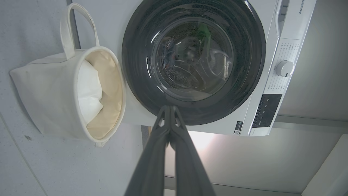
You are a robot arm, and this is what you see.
the white dial seen at (284, 68) range from camera: 17.3 in
farther from lens, the basket seen at (48, 92) or the door seen at (192, 60): The door
the white dial seen at (284, 68) real width: 2.2 in
